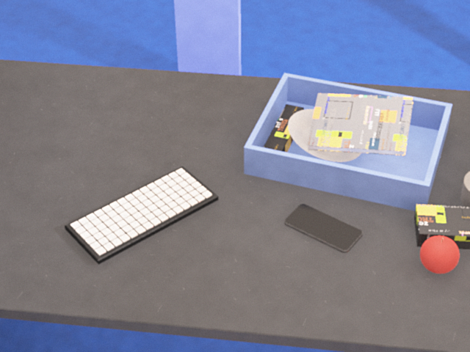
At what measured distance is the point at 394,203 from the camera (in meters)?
1.895

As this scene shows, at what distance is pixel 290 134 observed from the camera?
6.533 ft

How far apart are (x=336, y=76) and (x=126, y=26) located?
0.968 m

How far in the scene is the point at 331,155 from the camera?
2006 mm

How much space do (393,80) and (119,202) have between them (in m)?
1.949

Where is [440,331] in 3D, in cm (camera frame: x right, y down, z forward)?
(37.7, 28.4, 164.5)

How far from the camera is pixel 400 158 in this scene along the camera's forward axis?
2.018 m

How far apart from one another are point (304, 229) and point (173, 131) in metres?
0.444

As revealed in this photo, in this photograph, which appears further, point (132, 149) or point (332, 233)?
point (132, 149)

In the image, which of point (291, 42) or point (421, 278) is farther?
point (291, 42)

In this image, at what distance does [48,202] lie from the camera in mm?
1923

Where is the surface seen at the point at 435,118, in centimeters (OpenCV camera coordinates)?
(46.2, -13.3, 207.5)

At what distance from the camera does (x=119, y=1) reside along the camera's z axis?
4076 millimetres

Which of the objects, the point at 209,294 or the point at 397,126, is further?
the point at 397,126

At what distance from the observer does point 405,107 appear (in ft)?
6.452

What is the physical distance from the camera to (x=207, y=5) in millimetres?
3231

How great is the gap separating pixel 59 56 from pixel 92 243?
6.835 ft
